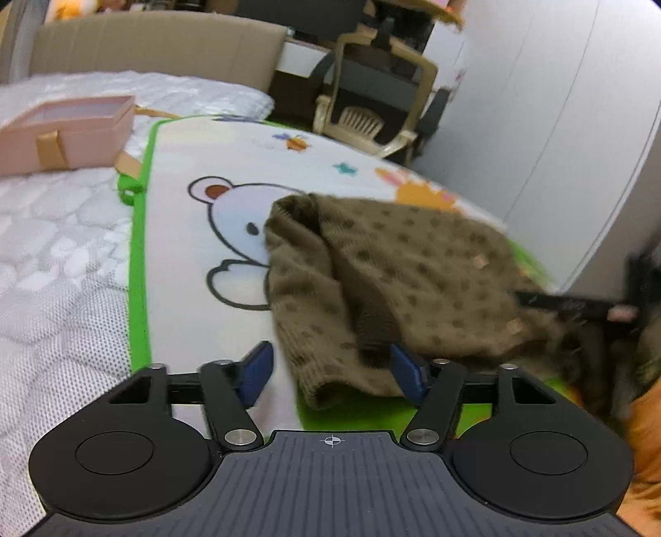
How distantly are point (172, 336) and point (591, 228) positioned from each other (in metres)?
1.018

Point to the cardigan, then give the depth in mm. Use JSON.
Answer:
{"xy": [393, 281], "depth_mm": 226}

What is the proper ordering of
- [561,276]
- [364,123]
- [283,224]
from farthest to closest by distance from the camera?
1. [364,123]
2. [561,276]
3. [283,224]

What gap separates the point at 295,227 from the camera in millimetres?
270

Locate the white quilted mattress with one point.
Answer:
(54,256)

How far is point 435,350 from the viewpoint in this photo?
194 mm

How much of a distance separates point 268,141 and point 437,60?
1475 millimetres

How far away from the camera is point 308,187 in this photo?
41.2 centimetres

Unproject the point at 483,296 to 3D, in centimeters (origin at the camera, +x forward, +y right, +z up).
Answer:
(26.2, 14.0, -1.9)

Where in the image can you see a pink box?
(66, 132)

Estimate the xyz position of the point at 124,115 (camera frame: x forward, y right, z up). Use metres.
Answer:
(0.338, -0.305, 0.237)

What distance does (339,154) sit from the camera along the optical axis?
567mm

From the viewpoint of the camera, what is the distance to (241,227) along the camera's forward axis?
0.943ft

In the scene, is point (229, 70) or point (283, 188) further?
point (229, 70)

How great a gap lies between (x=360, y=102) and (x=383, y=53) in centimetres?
29.3

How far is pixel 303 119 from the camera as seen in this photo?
1498mm

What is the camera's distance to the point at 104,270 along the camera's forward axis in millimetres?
193

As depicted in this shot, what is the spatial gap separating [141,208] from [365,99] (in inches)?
51.99

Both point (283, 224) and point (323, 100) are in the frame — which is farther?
point (323, 100)

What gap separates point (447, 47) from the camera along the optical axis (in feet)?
4.313
